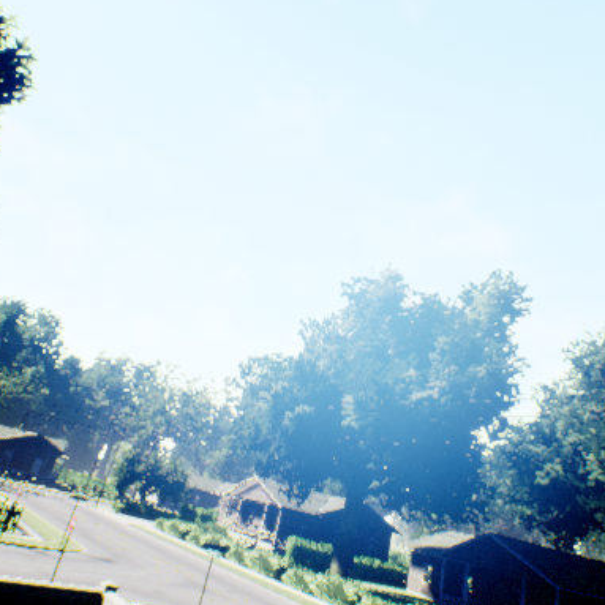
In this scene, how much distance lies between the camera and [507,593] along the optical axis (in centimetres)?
4008

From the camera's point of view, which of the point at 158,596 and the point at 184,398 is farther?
the point at 184,398

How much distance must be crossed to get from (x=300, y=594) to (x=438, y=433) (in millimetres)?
12134

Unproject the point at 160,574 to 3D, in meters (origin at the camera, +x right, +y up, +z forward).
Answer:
(-7.04, -13.51, 26.94)

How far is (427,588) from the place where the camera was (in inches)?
1865

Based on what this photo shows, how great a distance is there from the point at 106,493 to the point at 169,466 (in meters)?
17.4

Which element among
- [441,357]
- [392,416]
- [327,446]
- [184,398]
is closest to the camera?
[392,416]

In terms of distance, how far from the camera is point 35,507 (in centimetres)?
4428

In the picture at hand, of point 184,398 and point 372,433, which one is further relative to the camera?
point 184,398

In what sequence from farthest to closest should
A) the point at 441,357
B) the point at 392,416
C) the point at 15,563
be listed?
the point at 441,357 > the point at 392,416 > the point at 15,563

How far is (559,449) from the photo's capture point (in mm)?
47964

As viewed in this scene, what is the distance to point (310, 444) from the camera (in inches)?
1387

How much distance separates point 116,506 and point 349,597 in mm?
39877

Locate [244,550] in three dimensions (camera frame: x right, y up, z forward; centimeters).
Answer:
(-420, -1820, 3941)

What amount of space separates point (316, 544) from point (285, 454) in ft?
59.0

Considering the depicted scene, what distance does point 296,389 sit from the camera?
120 feet

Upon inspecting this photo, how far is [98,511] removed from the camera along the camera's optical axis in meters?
55.8

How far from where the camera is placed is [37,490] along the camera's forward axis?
64.4m

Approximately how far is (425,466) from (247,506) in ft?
123

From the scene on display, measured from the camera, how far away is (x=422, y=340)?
129 feet

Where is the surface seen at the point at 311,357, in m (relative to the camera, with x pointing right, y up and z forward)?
(0.81, -4.02, 38.20)

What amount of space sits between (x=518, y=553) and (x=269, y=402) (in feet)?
63.5
